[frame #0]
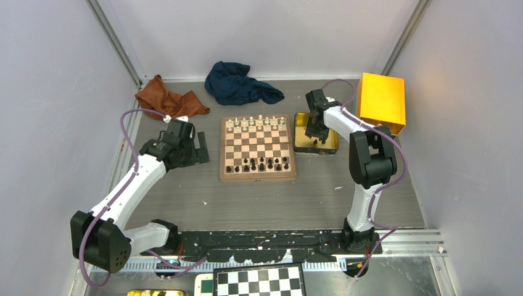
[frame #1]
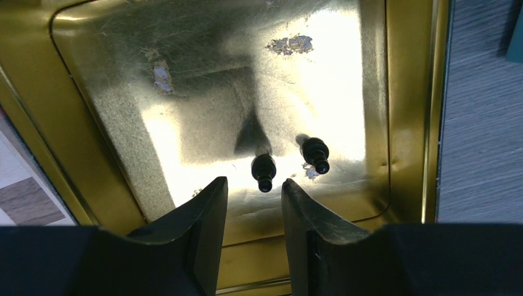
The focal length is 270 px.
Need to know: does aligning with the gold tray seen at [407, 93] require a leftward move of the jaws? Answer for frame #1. No
